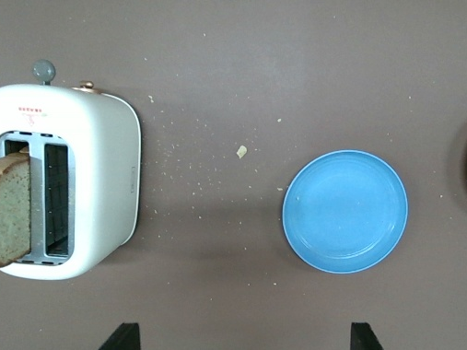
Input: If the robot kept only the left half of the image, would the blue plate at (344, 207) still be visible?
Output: No
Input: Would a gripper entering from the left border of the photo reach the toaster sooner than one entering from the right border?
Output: Yes
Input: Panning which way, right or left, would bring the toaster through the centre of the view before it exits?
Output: Left
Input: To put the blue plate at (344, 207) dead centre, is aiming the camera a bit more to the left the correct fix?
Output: No
